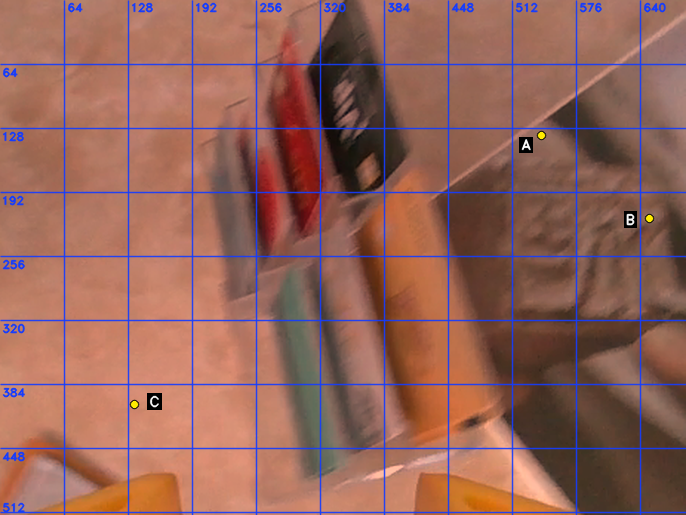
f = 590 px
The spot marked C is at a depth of 31.4 cm.
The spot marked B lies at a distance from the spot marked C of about 27.2 cm.
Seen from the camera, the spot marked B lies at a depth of 26.0 cm.
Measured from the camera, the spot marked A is 28.3 cm away.
